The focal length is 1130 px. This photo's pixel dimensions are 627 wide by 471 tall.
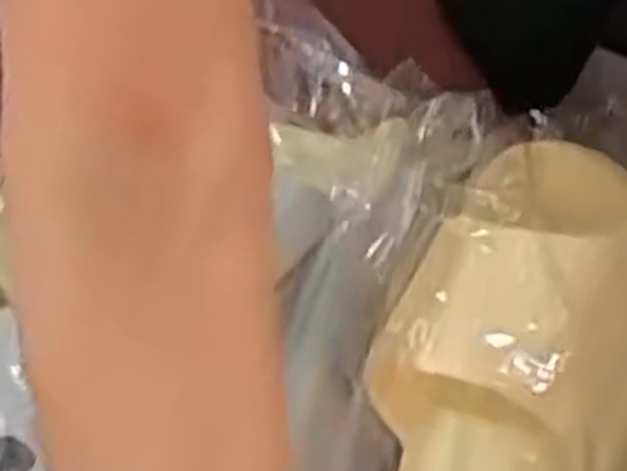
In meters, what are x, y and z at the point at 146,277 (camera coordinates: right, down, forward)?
(-0.041, 0.011, 0.288)

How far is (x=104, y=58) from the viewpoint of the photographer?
27.2cm

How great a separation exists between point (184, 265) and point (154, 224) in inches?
0.53

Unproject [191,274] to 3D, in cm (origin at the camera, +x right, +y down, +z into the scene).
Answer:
(-3.1, 1.0, 29.5)

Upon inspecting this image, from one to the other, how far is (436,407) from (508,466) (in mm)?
42

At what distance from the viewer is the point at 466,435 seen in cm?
48.9

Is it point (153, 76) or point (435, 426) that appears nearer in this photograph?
point (153, 76)

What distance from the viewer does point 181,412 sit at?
0.298 metres

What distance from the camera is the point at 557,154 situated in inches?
19.26

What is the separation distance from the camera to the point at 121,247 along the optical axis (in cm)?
28.5

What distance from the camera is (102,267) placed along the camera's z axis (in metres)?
0.286

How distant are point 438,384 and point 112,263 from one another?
0.246 metres

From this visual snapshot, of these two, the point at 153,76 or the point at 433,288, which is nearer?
the point at 153,76

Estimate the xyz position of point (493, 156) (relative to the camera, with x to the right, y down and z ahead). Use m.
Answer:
(0.083, -0.036, 0.522)

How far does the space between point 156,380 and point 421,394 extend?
227mm

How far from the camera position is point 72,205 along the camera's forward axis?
0.283 m

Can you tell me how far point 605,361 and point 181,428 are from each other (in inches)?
8.70

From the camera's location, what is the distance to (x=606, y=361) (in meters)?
0.458

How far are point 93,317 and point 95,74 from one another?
60 mm

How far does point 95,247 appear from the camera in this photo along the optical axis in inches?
11.20
